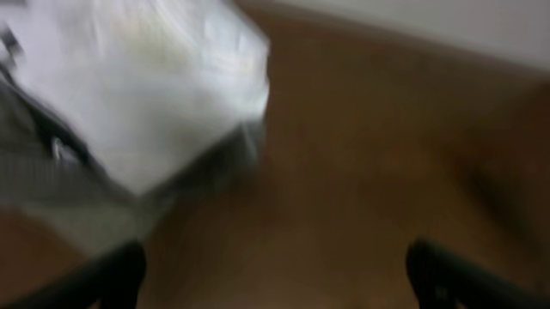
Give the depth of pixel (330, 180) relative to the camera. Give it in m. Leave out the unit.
0.41
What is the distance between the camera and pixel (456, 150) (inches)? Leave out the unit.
21
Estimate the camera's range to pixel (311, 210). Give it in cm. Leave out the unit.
38
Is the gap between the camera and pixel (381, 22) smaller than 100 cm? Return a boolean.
True
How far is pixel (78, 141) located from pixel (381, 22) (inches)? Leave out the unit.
24
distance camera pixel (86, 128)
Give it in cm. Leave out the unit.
22
